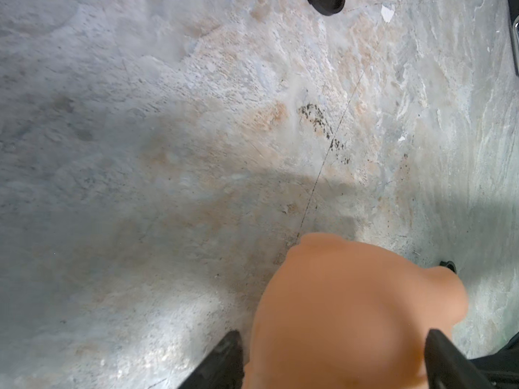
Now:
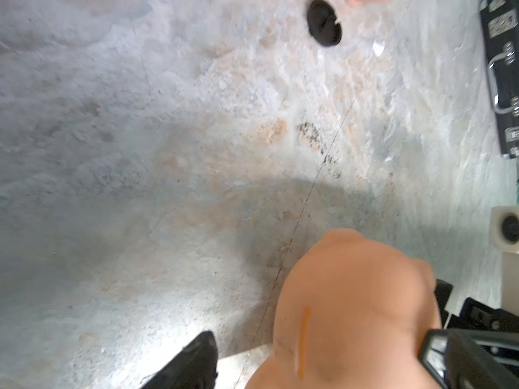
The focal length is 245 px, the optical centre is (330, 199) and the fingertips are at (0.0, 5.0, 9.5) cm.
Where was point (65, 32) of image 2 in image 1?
[24, 18]
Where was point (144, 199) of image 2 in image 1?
[133, 202]
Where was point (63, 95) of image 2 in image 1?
[30, 91]
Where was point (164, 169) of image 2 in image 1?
[153, 166]
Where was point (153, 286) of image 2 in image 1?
[151, 293]
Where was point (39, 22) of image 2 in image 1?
out of view
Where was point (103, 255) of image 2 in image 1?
[93, 265]
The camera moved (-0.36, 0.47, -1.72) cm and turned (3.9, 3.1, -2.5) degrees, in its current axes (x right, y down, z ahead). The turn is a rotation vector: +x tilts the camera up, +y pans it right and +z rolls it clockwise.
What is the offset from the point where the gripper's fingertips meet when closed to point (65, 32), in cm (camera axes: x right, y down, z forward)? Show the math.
Same point in image 1: (24, 18)
Lens distortion: small
Without the rotation = (24, 18) rotated by (-3.9, -3.1, 2.5) degrees = (13, 18)
Disparity in x = 13 - 65 = -52 px
Pixels from centre = 13 - 330 = -317 px
Depth = (focal length * move right - pixels from centre * move ahead) / disparity = (245 * (-0.36) - (-317) * (-1.72)) / (-52) = (-88.2 - 545.24) / (-52) = -633.44 / (-52) = 12.2 cm
Right of the camera: about -13.2 cm
Down from the camera: about -7.8 cm
From the fingertips = (right, down, depth) - fingertips = (-13.2, -7.8, 12.2) - (0.0, 5.0, 9.5) = (-13.2, -12.8, 2.7) cm
Between the fingers? no
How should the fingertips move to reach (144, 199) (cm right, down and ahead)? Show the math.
Same point in image 1: (133, 202)
Lens distortion: small
Without the rotation = (133, 202) rotated by (-3.9, -3.1, 2.5) degrees = (109, 210)
Disparity in x = 109 - 144 = -35 px
Pixels from centre = 109 - 330 = -221 px
Depth = (focal length * move right - pixels from centre * move ahead) / disparity = (245 * (-0.36) - (-221) * (-1.72)) / (-35) = (-88.2 - 380.12) / (-35) = -468.32 / (-35) = 13.4 cm
Right of the camera = (x - centre x) * depth / focal length = (144 - 330) * 13.4 / 245 = -10.2 cm
Down from the camera = (y - centre y) * depth / focal length = (199 - 199) * 13.4 / 245 = 0.0 cm
From the fingertips = (right, down, depth) - fingertips = (-10.2, 0.0, 13.4) - (0.0, 5.0, 9.5) = (-10.2, -5.0, 3.9) cm
Between the fingers? no
